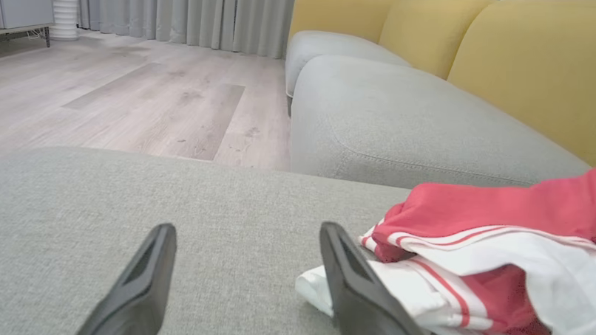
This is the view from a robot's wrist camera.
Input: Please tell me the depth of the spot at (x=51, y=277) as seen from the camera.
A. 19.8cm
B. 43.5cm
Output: A.
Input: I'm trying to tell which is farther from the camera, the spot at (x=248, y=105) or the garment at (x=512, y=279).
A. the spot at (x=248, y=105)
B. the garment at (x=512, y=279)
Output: A.
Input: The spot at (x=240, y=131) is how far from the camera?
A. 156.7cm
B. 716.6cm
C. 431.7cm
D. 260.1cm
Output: A.
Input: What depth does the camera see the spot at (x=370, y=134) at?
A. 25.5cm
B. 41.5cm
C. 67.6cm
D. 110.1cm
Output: C.
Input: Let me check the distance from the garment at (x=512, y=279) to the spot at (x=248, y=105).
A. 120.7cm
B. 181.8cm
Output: B.
